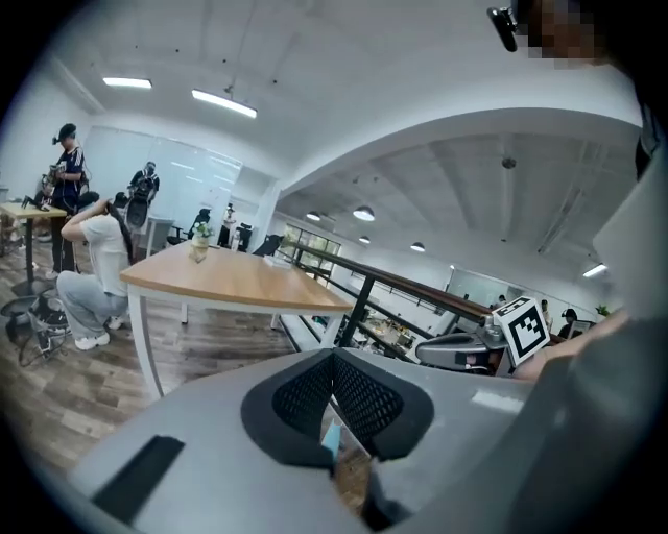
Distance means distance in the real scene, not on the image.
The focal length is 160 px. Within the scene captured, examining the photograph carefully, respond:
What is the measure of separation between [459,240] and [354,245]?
15.493 ft

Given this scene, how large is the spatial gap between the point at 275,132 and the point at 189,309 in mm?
4054

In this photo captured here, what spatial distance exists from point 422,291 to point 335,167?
1952mm

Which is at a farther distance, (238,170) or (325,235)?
(325,235)

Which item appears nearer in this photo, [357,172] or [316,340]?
[316,340]

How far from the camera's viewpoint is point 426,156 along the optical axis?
102.49 inches

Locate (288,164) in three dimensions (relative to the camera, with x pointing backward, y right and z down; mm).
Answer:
(-3464, -1136, -2614)

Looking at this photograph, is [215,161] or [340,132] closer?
[340,132]

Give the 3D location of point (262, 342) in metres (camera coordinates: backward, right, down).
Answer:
(-1.389, -0.700, 0.731)

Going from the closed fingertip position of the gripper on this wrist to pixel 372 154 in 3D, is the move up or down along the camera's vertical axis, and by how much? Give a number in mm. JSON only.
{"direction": "up", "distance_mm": 1274}

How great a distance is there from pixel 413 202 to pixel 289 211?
497.8 cm

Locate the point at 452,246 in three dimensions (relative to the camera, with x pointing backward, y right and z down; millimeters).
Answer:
(-5180, 4516, -826)

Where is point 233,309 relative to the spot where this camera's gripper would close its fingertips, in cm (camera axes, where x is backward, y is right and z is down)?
(-43.0, -39.6, 10.5)

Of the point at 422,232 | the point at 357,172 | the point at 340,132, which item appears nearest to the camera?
the point at 340,132

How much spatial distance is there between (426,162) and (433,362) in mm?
3992

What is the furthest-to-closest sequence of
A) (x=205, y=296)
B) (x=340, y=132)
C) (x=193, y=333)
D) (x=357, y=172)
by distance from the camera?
1. (x=357, y=172)
2. (x=340, y=132)
3. (x=193, y=333)
4. (x=205, y=296)

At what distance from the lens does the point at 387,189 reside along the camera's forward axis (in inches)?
172.52

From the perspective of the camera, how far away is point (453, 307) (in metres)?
0.64

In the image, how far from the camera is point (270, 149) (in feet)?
10.29

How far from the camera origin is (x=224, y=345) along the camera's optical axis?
1130mm

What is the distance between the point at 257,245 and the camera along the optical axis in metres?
3.71

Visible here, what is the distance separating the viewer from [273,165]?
3.30m

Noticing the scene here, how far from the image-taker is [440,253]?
547.4 centimetres

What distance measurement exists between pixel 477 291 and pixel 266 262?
24.439 ft

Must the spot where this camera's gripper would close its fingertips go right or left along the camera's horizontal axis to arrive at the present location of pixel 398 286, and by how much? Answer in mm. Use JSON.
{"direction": "right", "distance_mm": 380}

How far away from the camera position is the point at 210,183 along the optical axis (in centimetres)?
268.3

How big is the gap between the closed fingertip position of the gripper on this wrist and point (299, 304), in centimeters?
59.1
